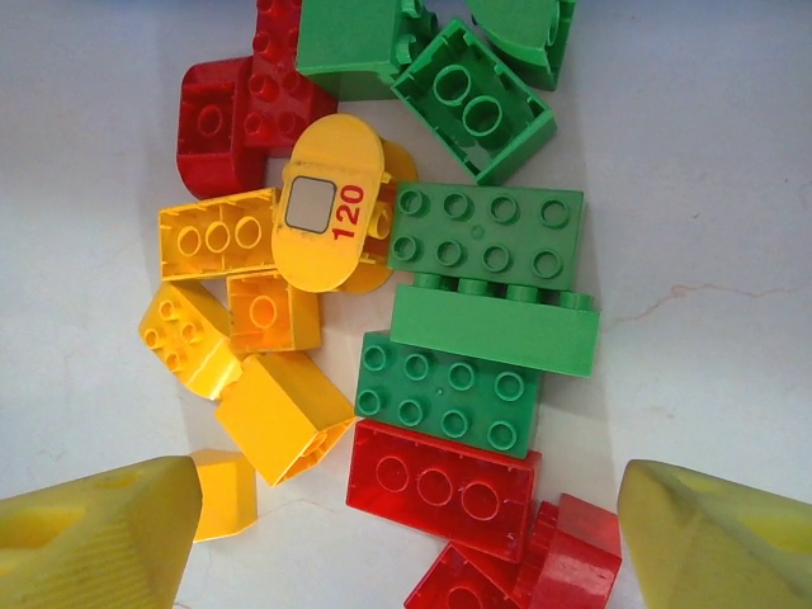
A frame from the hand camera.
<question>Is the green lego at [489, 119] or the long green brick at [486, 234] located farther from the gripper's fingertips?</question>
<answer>the green lego</answer>
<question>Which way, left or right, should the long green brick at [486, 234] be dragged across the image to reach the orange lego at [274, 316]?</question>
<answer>left</answer>
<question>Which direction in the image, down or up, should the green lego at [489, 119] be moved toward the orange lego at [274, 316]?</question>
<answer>down</answer>
